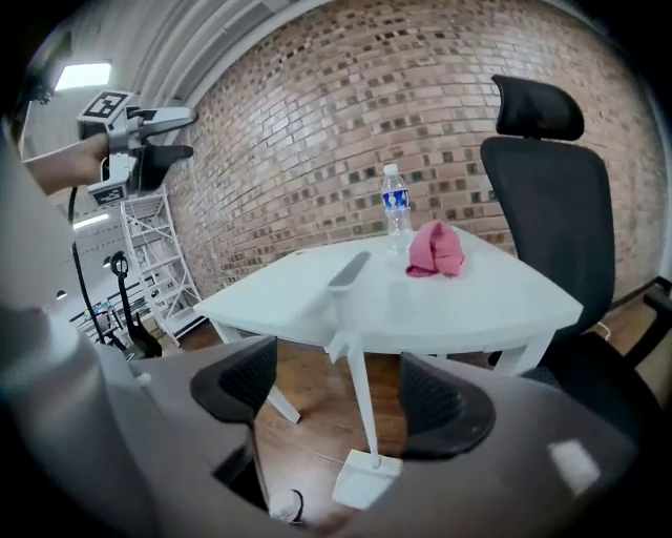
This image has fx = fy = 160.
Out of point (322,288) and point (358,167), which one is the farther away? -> point (358,167)
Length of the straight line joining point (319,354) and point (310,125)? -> 137.1 cm
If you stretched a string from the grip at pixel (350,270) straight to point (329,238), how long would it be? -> 63.3 cm
